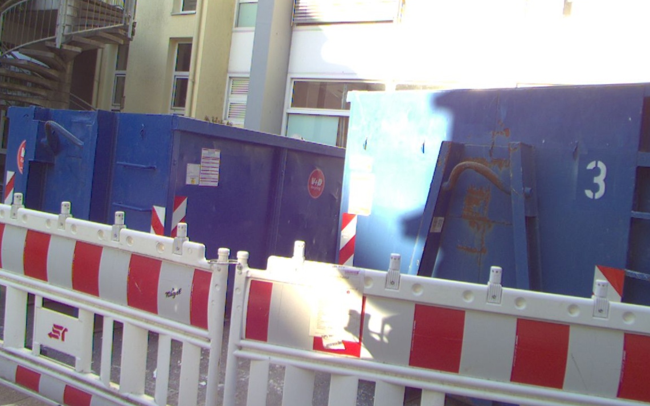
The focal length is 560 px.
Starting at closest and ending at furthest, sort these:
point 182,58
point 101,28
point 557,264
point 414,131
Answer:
point 557,264 → point 414,131 → point 101,28 → point 182,58

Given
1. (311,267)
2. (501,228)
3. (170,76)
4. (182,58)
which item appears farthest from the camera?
(182,58)

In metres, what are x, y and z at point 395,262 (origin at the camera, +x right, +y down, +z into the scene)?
(0.49, 0.40, 3.99)

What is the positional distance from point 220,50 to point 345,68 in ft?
9.84

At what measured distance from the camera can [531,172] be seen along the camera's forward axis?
3349 mm

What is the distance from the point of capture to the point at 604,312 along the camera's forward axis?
3.06 meters

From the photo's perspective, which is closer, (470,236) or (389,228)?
(470,236)

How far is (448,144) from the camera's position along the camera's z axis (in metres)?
3.54

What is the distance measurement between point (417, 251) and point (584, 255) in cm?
106

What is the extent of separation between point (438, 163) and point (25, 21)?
11.8 metres

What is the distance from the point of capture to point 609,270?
3.04 m

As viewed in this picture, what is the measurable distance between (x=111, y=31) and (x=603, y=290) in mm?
9703

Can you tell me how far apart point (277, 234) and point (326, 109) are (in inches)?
340

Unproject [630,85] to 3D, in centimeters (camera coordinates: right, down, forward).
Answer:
(485, -180, 903)

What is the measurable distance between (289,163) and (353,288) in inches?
134

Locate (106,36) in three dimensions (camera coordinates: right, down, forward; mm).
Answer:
(-3965, -2910, 10032)

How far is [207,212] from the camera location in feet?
14.9

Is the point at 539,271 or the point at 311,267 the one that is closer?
the point at 539,271

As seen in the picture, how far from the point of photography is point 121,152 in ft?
14.5

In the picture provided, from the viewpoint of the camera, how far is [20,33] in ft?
41.7

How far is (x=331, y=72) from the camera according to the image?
11436mm

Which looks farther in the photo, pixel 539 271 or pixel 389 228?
pixel 389 228

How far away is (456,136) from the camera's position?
12.1 feet
